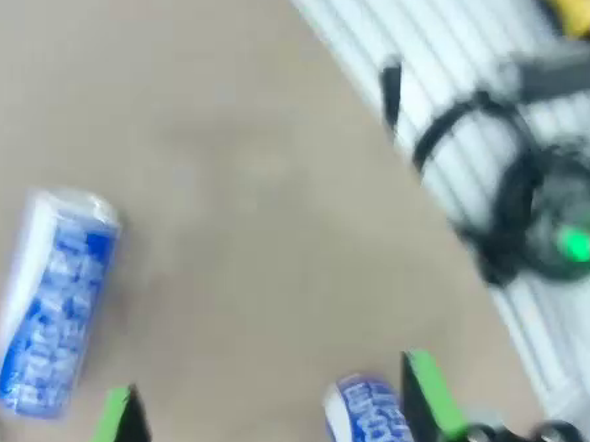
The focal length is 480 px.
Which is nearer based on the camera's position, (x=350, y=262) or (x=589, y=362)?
(x=350, y=262)

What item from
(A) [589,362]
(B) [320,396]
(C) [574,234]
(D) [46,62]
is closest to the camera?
(D) [46,62]

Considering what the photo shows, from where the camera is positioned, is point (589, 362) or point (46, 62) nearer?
point (46, 62)

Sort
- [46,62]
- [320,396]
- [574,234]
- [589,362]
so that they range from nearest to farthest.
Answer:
[46,62], [320,396], [574,234], [589,362]

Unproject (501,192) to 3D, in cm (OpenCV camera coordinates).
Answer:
(20.0, -2.8, 43.7)

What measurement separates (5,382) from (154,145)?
166mm

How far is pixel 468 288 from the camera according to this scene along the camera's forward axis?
0.31m

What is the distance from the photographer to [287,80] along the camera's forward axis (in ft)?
0.92

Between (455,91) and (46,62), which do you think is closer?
(46,62)

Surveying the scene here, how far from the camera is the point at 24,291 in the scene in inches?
8.77

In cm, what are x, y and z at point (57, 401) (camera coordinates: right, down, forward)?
(-13.7, 10.5, 24.1)

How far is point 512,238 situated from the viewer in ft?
1.42

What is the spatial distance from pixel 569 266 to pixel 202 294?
366 millimetres

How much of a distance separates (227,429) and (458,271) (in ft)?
0.61

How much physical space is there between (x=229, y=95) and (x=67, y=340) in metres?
0.17

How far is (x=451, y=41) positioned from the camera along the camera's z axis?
1.405 feet

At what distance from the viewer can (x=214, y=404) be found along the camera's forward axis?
0.29 metres

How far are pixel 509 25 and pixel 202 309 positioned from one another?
405 mm

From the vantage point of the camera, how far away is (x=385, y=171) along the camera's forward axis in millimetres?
292

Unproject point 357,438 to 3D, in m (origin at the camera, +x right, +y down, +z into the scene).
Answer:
(0.036, 0.118, 0.242)

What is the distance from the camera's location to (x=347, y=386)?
303mm

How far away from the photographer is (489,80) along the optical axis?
0.44 metres

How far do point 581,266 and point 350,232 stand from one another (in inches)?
11.55
